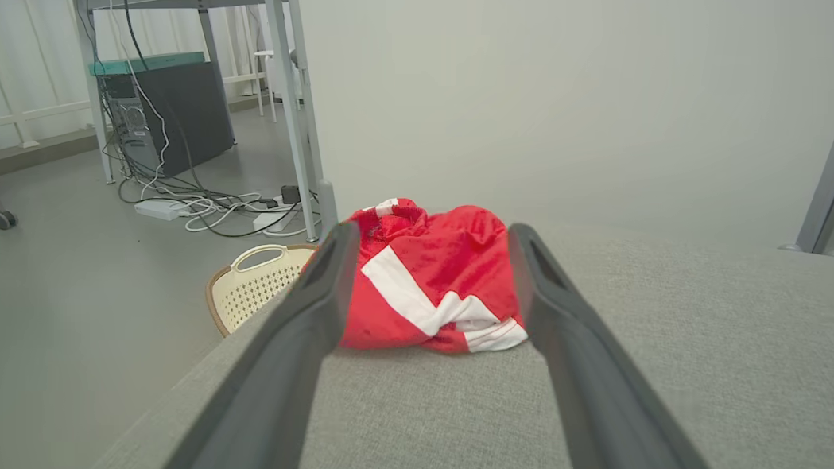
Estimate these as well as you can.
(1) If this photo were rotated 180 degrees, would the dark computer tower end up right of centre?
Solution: yes
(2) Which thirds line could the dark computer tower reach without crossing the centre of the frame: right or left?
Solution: left
